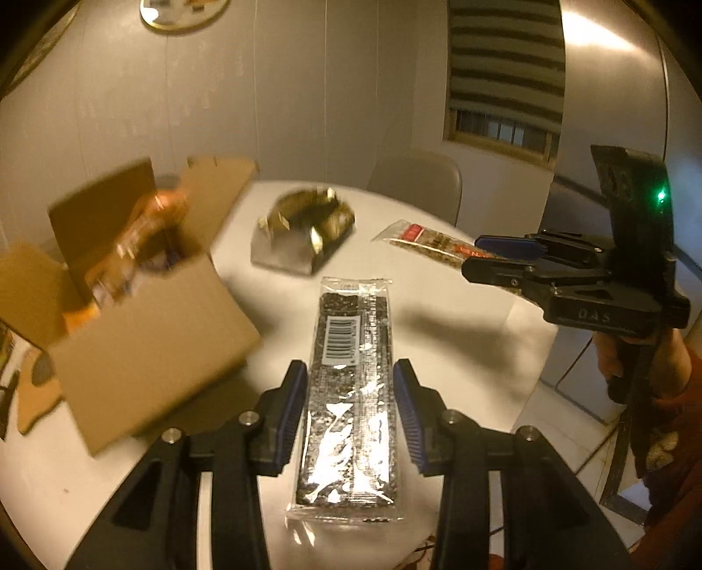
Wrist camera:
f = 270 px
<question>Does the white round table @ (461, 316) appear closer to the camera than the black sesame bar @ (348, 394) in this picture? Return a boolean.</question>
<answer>false</answer>
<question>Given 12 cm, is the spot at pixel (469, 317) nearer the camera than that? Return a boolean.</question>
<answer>false</answer>
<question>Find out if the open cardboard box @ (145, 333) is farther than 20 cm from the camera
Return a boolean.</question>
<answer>false</answer>
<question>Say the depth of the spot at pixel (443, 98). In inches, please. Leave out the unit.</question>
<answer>54.9</answer>
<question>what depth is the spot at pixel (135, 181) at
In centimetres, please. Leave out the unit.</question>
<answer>19.4</answer>
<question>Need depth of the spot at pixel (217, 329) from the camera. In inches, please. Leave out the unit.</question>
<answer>5.5</answer>
